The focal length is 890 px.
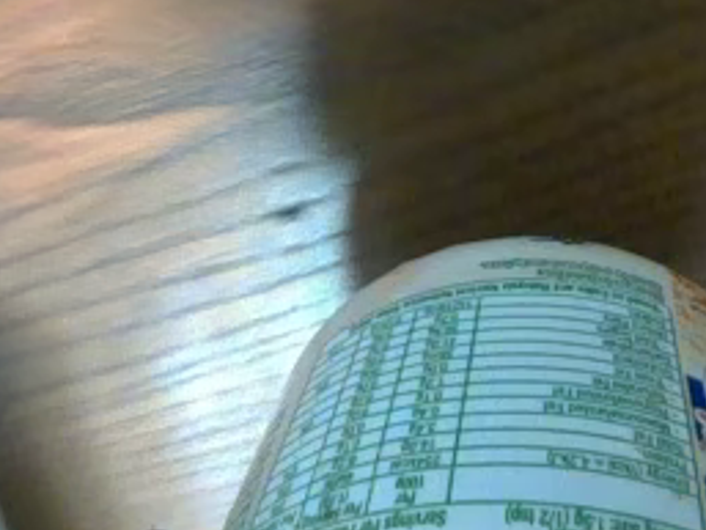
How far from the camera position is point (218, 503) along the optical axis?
0.558ft

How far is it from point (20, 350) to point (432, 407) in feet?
0.333

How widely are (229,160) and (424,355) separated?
0.057 metres

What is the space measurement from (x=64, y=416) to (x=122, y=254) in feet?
0.127

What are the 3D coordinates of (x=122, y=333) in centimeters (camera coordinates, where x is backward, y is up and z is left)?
(-15.3, -1.1, 3.7)

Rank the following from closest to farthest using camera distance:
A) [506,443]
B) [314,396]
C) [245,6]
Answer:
[506,443] → [314,396] → [245,6]

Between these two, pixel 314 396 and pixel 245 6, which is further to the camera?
pixel 245 6

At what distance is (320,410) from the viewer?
3.56 inches

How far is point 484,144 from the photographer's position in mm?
121

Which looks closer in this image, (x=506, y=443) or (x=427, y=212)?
(x=506, y=443)

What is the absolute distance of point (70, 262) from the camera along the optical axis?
147 millimetres

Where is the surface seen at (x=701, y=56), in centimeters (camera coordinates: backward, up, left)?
(-10.8, 2.7, -4.4)

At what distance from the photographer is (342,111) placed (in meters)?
0.123

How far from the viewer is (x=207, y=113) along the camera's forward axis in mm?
129

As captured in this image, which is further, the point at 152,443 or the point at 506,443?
the point at 152,443

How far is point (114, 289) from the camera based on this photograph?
14.8 cm

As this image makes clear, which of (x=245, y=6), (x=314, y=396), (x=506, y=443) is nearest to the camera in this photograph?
(x=506, y=443)

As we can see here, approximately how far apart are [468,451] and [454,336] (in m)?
0.016

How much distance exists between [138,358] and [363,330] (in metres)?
0.069

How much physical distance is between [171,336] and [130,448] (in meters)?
0.028

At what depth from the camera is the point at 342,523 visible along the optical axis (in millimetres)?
73

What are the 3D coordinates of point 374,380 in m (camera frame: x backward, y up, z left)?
(-0.088, -0.011, -0.002)

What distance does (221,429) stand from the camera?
6.29 inches
